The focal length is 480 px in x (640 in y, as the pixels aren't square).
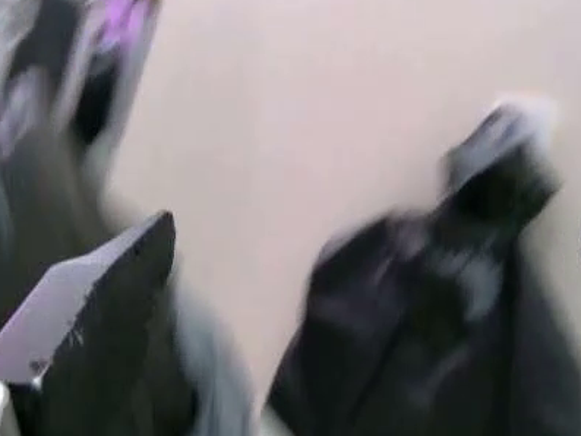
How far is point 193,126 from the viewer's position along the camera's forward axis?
2.132ft

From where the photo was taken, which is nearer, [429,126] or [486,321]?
[486,321]

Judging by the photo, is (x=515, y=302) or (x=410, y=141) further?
(x=410, y=141)

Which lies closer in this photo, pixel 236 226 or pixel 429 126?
pixel 429 126

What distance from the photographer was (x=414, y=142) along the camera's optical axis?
431 millimetres

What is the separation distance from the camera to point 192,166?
24.99 inches

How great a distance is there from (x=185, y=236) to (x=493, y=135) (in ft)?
1.302

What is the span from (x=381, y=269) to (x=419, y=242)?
40 millimetres

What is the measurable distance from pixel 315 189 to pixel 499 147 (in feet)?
0.673

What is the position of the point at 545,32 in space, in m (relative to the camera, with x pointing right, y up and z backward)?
(0.209, 0.114, -0.373)

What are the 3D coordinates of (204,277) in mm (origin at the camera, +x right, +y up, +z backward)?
(-102, -53, -576)

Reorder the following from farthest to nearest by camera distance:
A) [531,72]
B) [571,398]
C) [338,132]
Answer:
[338,132] → [531,72] → [571,398]

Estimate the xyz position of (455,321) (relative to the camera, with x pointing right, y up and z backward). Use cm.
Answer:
(12.1, -5.6, -33.7)

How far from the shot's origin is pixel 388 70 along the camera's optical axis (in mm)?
466

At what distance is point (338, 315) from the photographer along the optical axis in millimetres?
407

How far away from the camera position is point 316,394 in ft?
1.320

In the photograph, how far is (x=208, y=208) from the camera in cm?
59.5

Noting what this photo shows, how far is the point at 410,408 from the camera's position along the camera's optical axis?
344 mm

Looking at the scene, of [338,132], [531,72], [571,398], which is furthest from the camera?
[338,132]

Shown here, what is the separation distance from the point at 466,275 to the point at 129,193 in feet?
1.734

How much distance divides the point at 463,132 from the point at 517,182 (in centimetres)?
8.7

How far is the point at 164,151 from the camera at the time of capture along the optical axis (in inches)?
26.75

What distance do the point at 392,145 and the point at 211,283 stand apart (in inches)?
9.82
